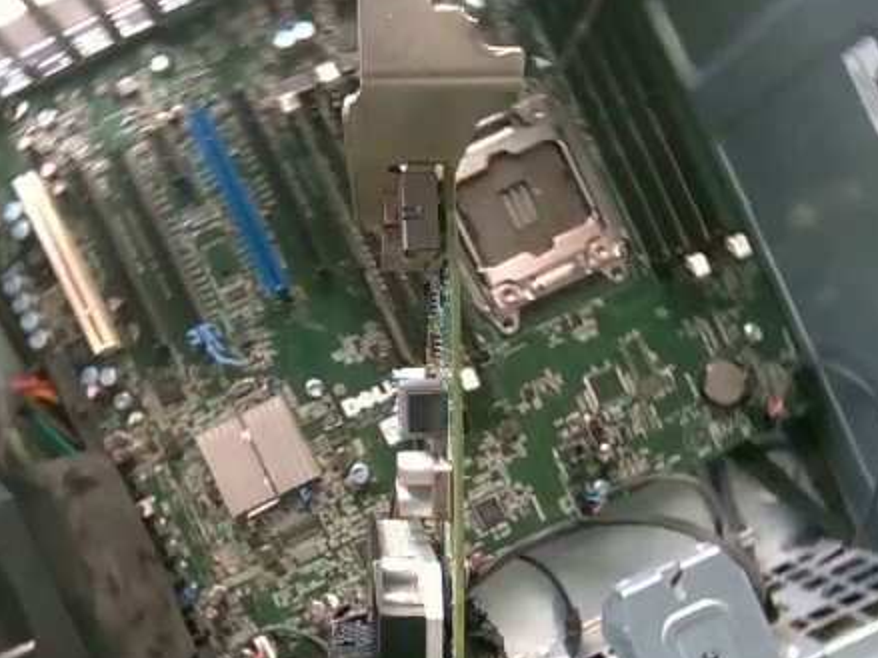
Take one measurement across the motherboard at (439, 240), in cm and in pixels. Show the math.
Real size ≈ 30.4 cm
Opposite edges: (66, 404), (680, 135)
Apparent size = √((680 - 66)² + (404 - 135)²) = 670 px
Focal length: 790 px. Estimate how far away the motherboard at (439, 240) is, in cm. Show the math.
Distance = focal length · real size / apparent size = 790 · 30.4 / 670 = 35.8 cm
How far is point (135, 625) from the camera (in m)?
0.290
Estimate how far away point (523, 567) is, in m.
0.373
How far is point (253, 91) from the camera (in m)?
0.360
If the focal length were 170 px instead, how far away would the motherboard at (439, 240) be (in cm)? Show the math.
Distance = focal length · real size / apparent size = 170 · 30.4 / 670 = 7.7 cm
